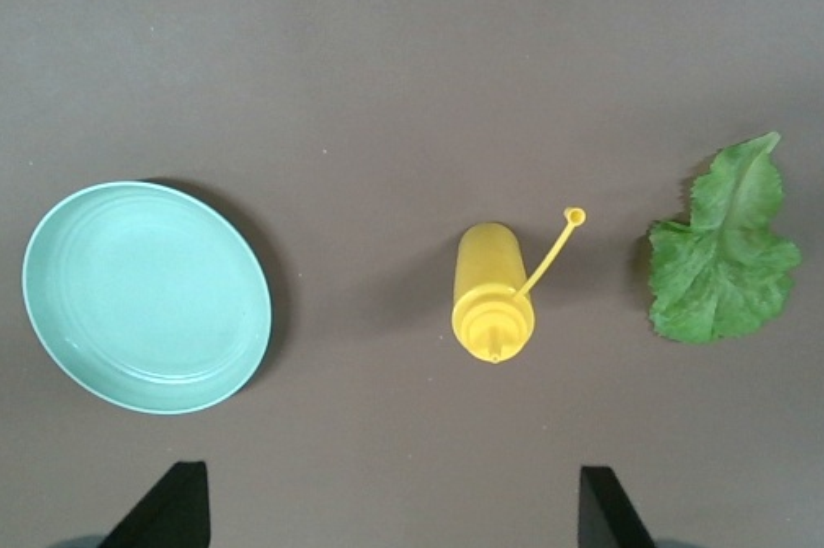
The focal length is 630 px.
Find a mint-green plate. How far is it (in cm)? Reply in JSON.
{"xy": [146, 289], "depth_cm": 51.4}
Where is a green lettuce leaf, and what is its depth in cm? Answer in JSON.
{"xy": [722, 281], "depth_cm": 48.8}
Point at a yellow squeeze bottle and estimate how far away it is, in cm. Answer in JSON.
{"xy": [493, 317], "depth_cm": 35.4}
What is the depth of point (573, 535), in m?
0.581
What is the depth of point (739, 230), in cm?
46.5
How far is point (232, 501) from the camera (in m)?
0.583
